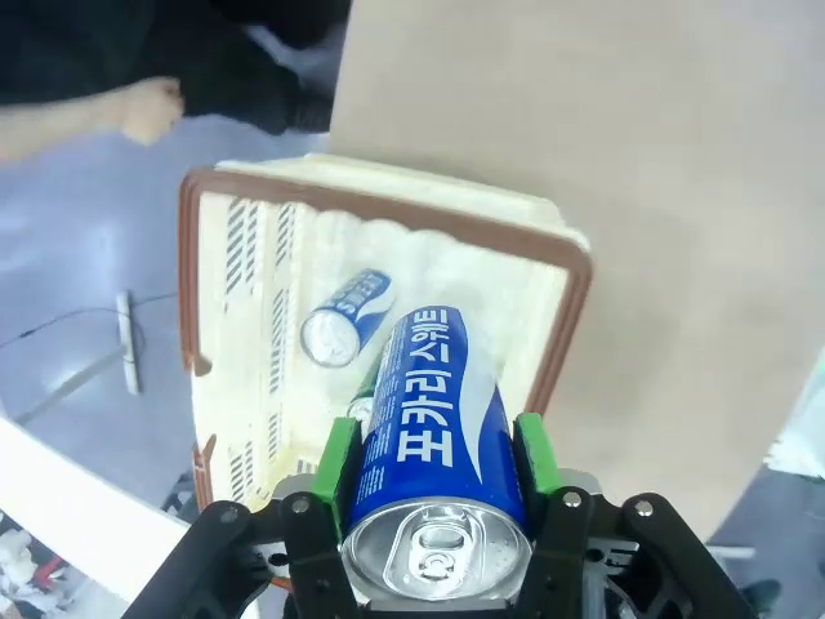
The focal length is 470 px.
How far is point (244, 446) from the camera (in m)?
0.44
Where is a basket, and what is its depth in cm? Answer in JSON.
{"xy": [276, 232], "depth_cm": 39.8}
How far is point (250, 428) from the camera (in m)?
0.45
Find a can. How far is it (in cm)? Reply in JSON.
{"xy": [339, 328], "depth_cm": 35.9}
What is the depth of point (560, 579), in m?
0.08
